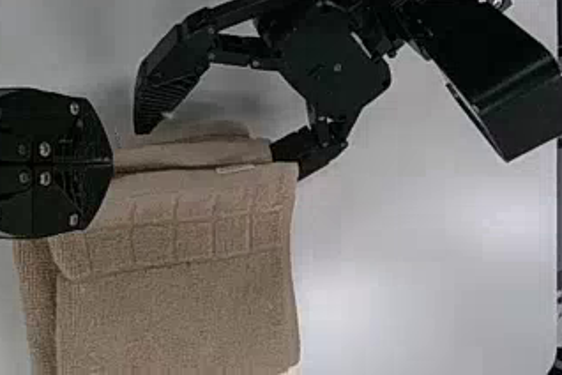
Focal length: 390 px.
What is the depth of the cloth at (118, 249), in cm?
27.2
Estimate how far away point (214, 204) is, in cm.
27.1
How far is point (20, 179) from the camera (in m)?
0.138
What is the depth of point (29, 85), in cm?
24.1
